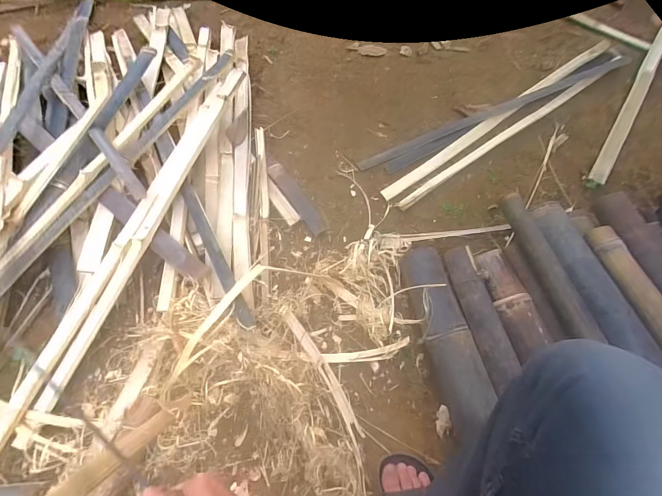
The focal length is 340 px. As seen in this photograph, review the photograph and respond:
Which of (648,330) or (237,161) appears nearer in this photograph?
(648,330)

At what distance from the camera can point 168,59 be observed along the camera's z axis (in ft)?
3.377

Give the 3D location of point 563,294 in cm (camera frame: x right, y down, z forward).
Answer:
(43.8, 8.8, 64.7)

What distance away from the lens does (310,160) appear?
3.078ft

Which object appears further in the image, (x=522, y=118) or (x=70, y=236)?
(x=522, y=118)

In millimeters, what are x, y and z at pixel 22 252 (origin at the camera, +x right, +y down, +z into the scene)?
(-636, 9, 705)

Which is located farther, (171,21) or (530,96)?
(171,21)

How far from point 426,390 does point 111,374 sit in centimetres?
62.4

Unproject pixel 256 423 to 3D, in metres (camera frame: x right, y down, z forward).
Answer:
(-0.140, 0.329, 0.644)

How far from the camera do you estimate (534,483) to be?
31.6cm

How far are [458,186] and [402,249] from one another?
25.5cm

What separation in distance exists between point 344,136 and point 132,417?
0.811 m

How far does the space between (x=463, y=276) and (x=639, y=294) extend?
0.990 feet

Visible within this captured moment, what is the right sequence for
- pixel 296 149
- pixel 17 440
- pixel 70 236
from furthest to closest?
pixel 296 149, pixel 70 236, pixel 17 440

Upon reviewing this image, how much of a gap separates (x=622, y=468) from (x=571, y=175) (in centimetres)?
85.0

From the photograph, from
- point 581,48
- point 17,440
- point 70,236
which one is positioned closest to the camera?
point 17,440

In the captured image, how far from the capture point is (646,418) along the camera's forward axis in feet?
0.924

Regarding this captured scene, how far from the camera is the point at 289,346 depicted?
688 mm

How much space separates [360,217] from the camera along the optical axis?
0.862 meters

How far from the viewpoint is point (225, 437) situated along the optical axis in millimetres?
639

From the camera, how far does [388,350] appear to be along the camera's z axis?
26.70 inches

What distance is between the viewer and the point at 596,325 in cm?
61.4

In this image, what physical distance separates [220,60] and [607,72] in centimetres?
118.2
